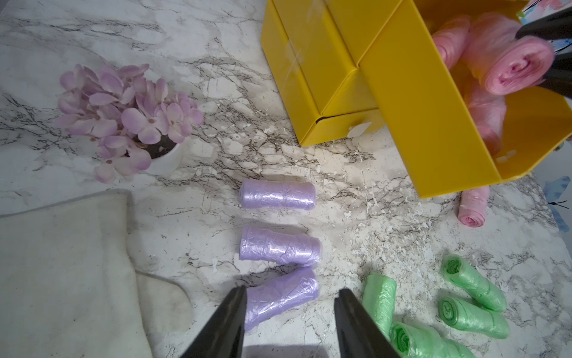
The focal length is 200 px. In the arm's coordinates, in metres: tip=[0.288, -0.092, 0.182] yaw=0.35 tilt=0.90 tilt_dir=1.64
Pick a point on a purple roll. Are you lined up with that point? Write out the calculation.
Purple roll: at (293, 288)
Going straight down, the gripper lands at: (243, 280)
Offset right in the image ~ 0.054 m
Offset up in the image ~ -0.008 m
Image right, in the arm's axes = (cos(yaw), sin(yaw)) = (cos(0.35), sin(0.35)) = (0.939, 0.343)
Image up, in the arm's axes = (-sin(yaw), cos(yaw)) = (-0.343, 0.939)
Move = offset right * image right + offset up * image up = 0.054 * (0.939, 0.343) + (-0.008) * (-0.343, 0.939) = (0.053, 0.011) m
Goal = tip + move = (0.288, -0.092) + (0.053, 0.011) = (0.341, -0.081) m
Length of the move = sqrt(0.053**2 + 0.011**2) = 0.054 m
Lined up (within 0.02 m)? 0.054 >= 0.02, so no
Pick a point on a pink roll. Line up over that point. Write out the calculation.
Pink roll: at (471, 215)
Going straight down, the gripper lands at: (243, 280)
Offset right in the image ~ 0.397 m
Offset up in the image ~ 0.097 m
Image right, in the arm's axes = (cos(yaw), sin(yaw)) = (cos(0.35), sin(0.35)) = (0.939, 0.343)
Image up, in the arm's axes = (-sin(yaw), cos(yaw)) = (-0.343, 0.939)
Move = offset right * image right + offset up * image up = 0.397 * (0.939, 0.343) + 0.097 * (-0.343, 0.939) = (0.340, 0.227) m
Goal = tip + move = (0.288, -0.092) + (0.340, 0.227) = (0.628, 0.135) m
Length of the move = sqrt(0.340**2 + 0.227**2) = 0.409 m
Lined up already (within 0.02 m)? 0.409 >= 0.02, so no
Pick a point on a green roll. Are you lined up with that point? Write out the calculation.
Green roll: at (457, 270)
Going straight down, the gripper lands at: (243, 280)
Offset right in the image ~ 0.334 m
Offset up in the image ~ 0.010 m
Image right, in the arm's axes = (cos(yaw), sin(yaw)) = (cos(0.35), sin(0.35)) = (0.939, 0.343)
Image up, in the arm's axes = (-sin(yaw), cos(yaw)) = (-0.343, 0.939)
Move = offset right * image right + offset up * image up = 0.334 * (0.939, 0.343) + 0.010 * (-0.343, 0.939) = (0.310, 0.124) m
Goal = tip + move = (0.288, -0.092) + (0.310, 0.124) = (0.598, 0.032) m
Length of the move = sqrt(0.310**2 + 0.124**2) = 0.334 m
Lined up (within 0.02 m)? 0.334 >= 0.02, so no
